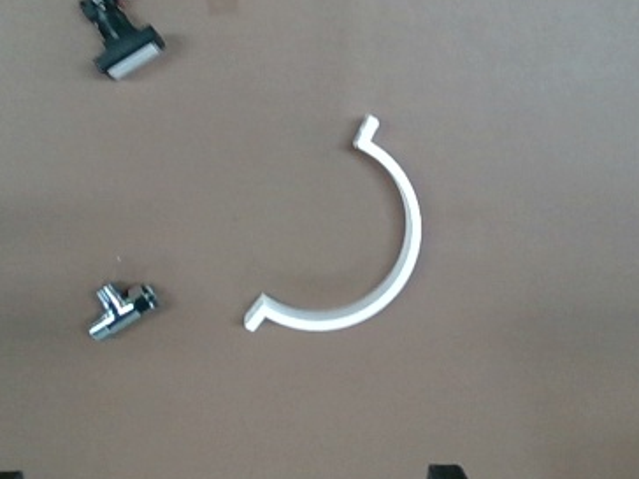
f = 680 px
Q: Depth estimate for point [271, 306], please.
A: 21.5 in
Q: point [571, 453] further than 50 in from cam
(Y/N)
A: N
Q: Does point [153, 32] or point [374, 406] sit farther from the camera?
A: point [374, 406]
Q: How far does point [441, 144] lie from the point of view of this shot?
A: 21.5 in
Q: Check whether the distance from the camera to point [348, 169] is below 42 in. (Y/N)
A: Y
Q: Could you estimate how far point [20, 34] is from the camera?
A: 19.5 in
